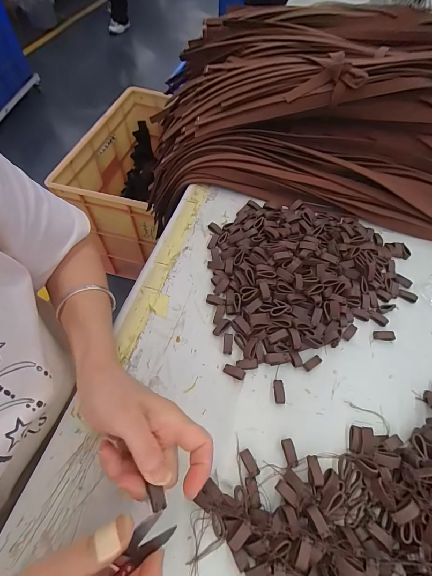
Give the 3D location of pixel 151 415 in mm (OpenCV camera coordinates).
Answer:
(-47, 93, 221)

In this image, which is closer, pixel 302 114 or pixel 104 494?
pixel 104 494

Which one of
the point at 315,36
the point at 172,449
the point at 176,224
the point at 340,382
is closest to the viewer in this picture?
the point at 172,449

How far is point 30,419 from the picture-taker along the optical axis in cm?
25.0

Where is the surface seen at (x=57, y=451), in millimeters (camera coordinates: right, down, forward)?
(-144, 148, 274)

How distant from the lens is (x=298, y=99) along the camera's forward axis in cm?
44.4

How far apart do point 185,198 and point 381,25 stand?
539 millimetres

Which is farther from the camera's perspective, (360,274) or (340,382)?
(360,274)

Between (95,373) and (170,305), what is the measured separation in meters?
0.137

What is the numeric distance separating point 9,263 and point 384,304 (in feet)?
1.326

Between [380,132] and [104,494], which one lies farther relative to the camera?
[380,132]

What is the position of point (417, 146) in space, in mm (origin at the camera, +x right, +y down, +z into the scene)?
(297, -209, 446)

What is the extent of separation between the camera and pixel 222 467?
0.279m

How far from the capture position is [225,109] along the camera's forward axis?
0.477 meters

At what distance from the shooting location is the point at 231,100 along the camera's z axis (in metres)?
0.474

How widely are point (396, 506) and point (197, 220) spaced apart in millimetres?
375

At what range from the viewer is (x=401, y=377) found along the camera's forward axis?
33.5cm

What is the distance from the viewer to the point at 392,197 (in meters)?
0.436

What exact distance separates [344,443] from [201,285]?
0.748ft

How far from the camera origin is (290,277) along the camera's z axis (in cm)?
35.8

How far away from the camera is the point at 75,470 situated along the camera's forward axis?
268 mm

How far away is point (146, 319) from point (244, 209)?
0.210 m

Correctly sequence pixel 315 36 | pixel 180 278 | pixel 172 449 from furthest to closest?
pixel 315 36 → pixel 180 278 → pixel 172 449
